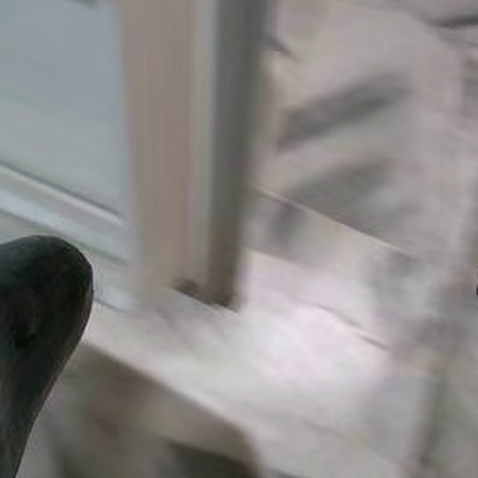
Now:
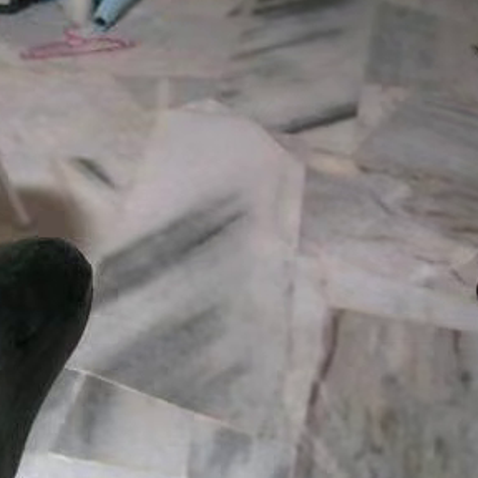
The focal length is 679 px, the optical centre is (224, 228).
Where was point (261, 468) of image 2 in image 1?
[429, 284]
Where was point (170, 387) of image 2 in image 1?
[350, 216]
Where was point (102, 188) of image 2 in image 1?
[281, 57]
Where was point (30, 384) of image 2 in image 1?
on the gripper
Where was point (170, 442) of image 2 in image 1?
[352, 256]
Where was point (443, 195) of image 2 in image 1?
out of view
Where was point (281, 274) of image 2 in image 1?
[443, 141]
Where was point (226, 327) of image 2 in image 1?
[396, 177]
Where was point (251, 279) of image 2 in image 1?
[417, 143]
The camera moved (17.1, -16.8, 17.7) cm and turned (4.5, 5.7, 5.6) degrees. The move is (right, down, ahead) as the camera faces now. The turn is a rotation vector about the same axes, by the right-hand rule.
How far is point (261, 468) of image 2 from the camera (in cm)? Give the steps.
Same point in image 1: (429, 284)
Lens distortion: small
Without the rotation = (429, 284) rotated by (-4.5, -5.7, -5.6) degrees = (366, 319)
Shift in y = 319 - 468 = -149 px
Pixels from centre = 319 - 228 = 91 px
Depth = (focal length × move down - pixels from centre × move ahead) / shift = (679 × (-16.8) - 91 × 17.7) / (-149) = (-11407.2 - 1610.7) / (-149) = -13017.9 / (-149) = 87.4 cm
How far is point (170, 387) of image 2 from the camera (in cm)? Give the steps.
Same point in image 1: (350, 216)
Lens distortion: small
Without the rotation = (350, 216) rotated by (-4.5, -5.7, -5.6) degrees = (282, 260)
Shift in y = 260 - 387 = -127 px
Pixels from centre = 260 - 228 = 32 px
Depth = (focal length × move down - pixels from centre × move ahead) / shift = (679 × (-16.8) - 32 × 17.7) / (-127) = (-11407.2 - 566.4) / (-127) = -11973.6 / (-127) = 94.3 cm
